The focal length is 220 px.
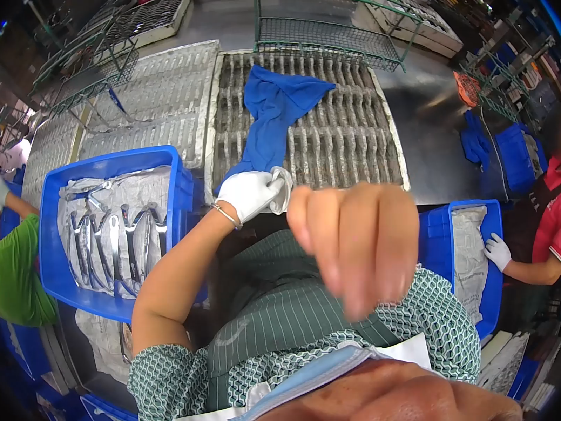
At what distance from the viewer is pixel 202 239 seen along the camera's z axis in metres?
0.30

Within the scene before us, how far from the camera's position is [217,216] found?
0.32 meters

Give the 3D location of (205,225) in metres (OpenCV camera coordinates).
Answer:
(-0.113, 0.023, 0.313)

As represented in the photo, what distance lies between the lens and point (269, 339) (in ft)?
0.75

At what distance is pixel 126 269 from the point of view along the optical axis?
16.23 inches

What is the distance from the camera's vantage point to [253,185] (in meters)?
0.33

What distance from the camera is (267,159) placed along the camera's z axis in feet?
1.72

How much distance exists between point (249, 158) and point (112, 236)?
15.89 inches

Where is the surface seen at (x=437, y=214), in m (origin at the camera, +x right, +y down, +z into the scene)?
(0.476, 0.015, 0.531)

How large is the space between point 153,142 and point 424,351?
0.74 m

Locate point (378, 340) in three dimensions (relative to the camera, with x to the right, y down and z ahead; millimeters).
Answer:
(103, 138, 182)

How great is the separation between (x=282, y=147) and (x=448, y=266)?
57.1cm

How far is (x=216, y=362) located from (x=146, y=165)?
434 mm

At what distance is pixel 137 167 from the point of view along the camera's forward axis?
0.43m

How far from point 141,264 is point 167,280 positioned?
0.723ft

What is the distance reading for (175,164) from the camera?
0.37 m

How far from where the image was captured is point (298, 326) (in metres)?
0.24
